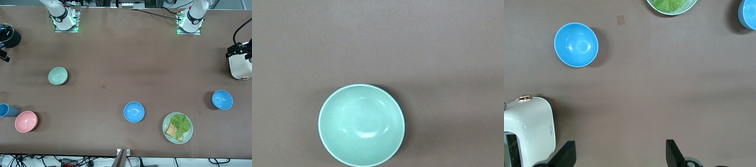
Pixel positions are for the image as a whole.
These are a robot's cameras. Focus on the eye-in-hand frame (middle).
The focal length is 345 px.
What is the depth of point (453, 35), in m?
0.554
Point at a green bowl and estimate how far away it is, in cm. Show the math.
Position in the image: (360, 126)
Opposite edges: (318, 125), (405, 125)
Apparent size = 405 - 318 = 87 px
Physical size ~ 13.8 cm
Depth = focal length * physical size / apparent size = 345 * 13.8 / 87 = 54.7 cm
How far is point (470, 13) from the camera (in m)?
0.547
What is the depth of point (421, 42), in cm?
55.8
